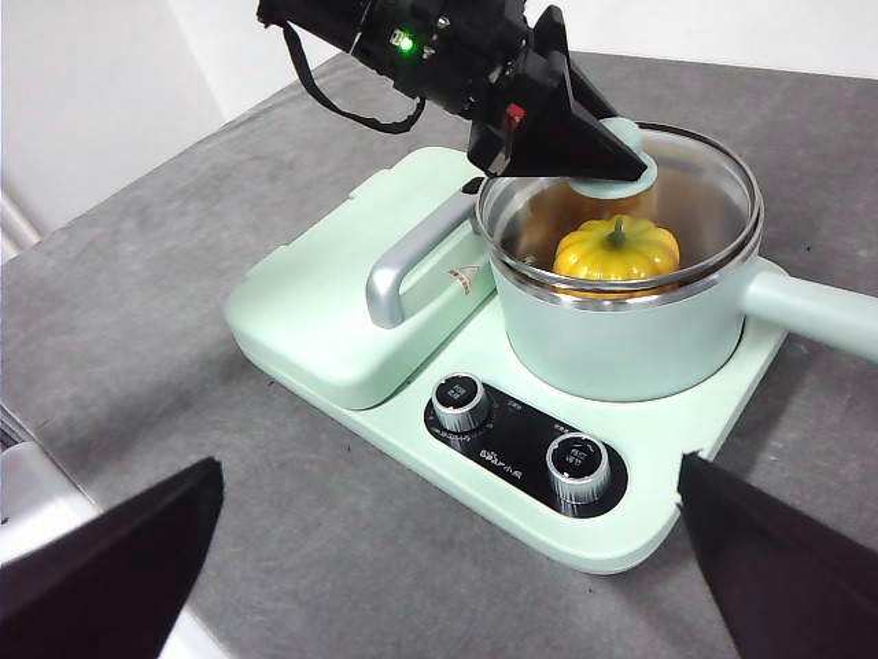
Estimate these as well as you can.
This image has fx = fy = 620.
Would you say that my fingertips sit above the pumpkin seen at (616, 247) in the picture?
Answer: No
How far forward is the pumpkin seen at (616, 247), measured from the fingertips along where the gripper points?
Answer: 28.2 centimeters
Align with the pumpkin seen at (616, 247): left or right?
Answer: Right
